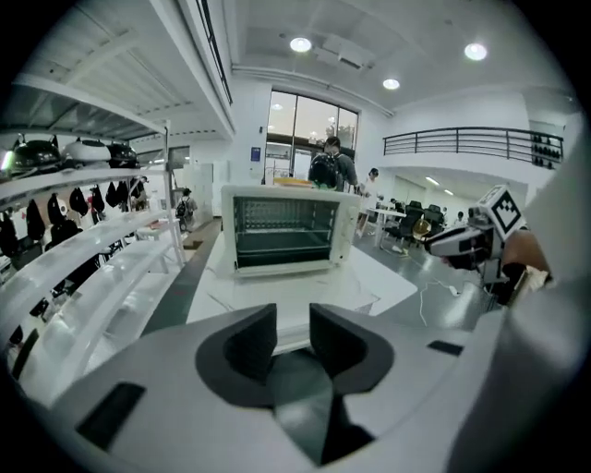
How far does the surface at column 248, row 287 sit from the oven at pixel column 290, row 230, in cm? 33.7 centimetres
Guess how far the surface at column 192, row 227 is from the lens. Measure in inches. 124.7 inches
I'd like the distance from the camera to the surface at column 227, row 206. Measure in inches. 12.8 inches
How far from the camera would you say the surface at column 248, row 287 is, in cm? 36.4 centimetres
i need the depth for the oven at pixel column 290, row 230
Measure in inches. 25.0 inches
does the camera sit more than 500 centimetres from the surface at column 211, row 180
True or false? False
